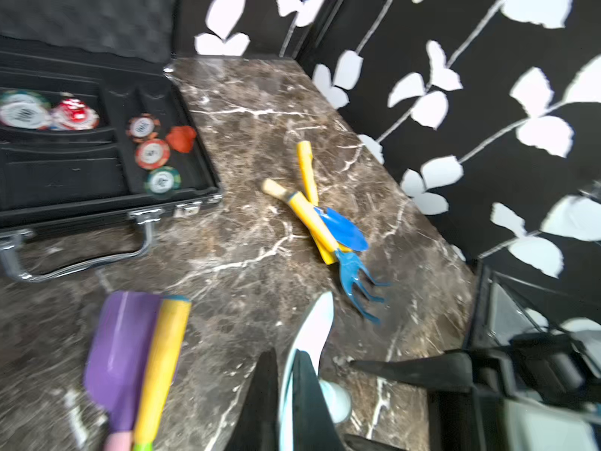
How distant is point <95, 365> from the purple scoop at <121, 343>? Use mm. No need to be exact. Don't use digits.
Twenty-one millimetres
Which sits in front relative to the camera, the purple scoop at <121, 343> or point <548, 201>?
The purple scoop at <121, 343>
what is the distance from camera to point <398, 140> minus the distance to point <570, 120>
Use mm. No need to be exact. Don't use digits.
One hundred ninety-three millimetres
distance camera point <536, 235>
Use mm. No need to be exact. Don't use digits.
Six hundred fourteen millimetres
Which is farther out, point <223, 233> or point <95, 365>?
Point <223, 233>
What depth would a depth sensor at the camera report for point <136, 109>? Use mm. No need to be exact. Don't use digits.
Three hundred twenty-six millimetres
